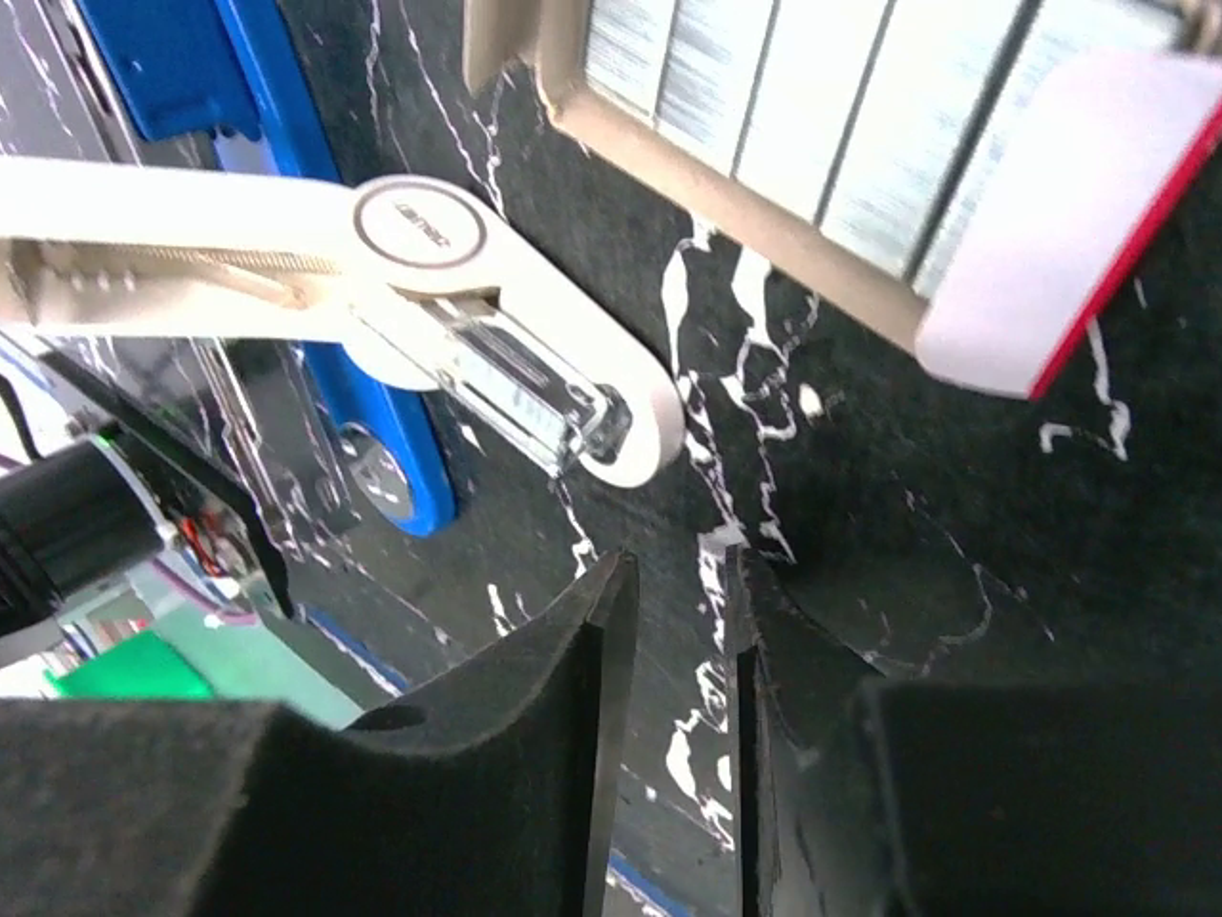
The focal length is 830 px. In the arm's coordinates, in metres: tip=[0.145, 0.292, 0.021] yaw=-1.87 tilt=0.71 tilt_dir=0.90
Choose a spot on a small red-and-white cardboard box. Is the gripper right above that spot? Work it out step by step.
Small red-and-white cardboard box: at (1131, 113)
Going straight down, the gripper lands at: (707, 538)
Gap right in the picture ~ 0.057 m
Gap up in the picture ~ 0.087 m
Picture right, in the arm's axes = (cos(yaw), sin(yaw)) = (cos(-1.87), sin(-1.87)) = (-0.295, -0.956)
Picture up, in the arm's axes = (-sin(yaw), cos(yaw)) = (0.956, -0.295)
Move = gap right * picture right + gap up * picture up = 0.057 * (-0.295, -0.956) + 0.087 * (0.956, -0.295) = (0.066, -0.080) m
Goal = tip + move = (0.145, 0.292) + (0.066, -0.080) = (0.211, 0.212) m
Distance to move = sqrt(0.066**2 + (-0.080)**2) = 0.104 m
Lined up (within 0.02 m)? 0.104 >= 0.02, so no
